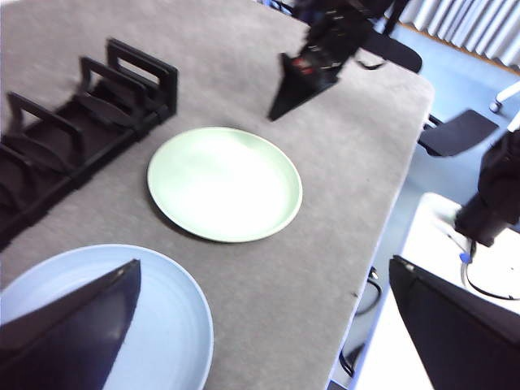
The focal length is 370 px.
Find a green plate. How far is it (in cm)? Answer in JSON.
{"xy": [223, 183], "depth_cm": 50.7}
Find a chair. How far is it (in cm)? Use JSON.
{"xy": [459, 131], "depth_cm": 130.9}
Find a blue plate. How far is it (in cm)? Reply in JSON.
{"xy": [175, 326], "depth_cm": 36.8}
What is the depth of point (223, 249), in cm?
44.0
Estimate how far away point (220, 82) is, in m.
0.657
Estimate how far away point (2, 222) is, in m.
0.381
